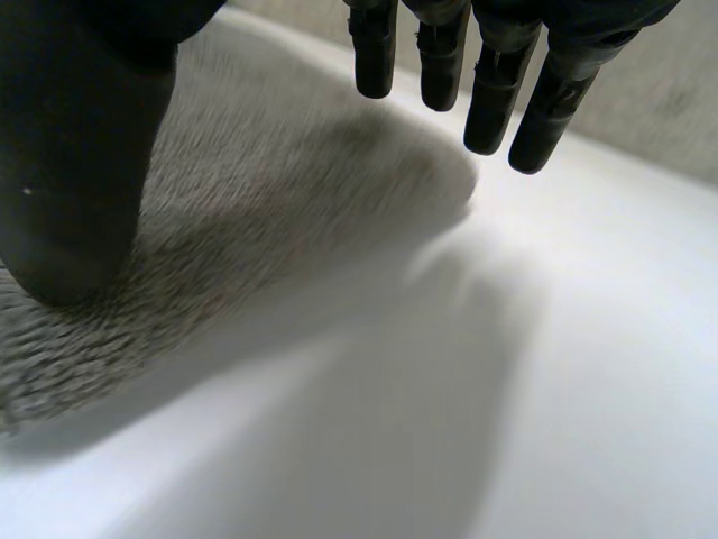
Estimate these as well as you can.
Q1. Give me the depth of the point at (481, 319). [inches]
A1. It's roughly 11.1 in from the lens.

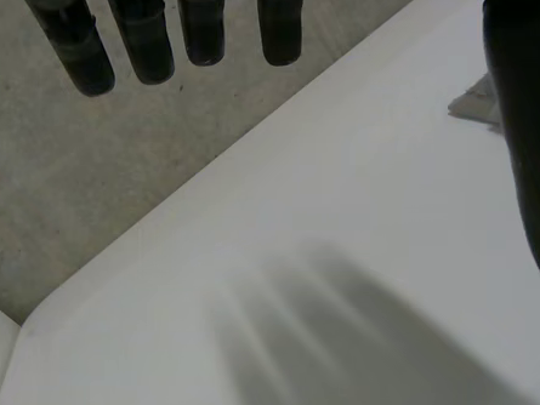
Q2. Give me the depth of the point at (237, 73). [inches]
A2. It's roughly 25.3 in from the lens.

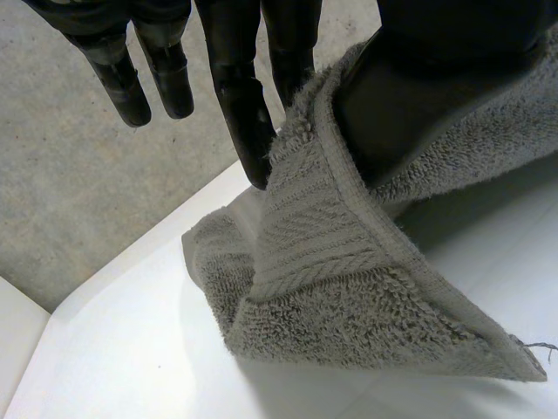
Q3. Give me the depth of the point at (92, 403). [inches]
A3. It's roughly 11.5 in from the lens.

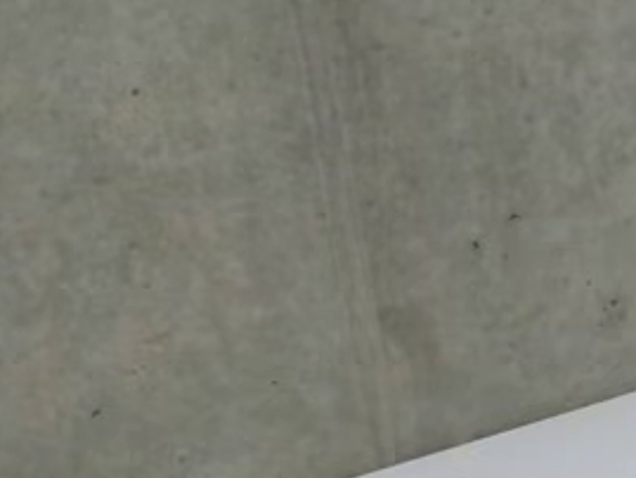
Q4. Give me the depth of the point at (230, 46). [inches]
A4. It's roughly 26.1 in from the lens.

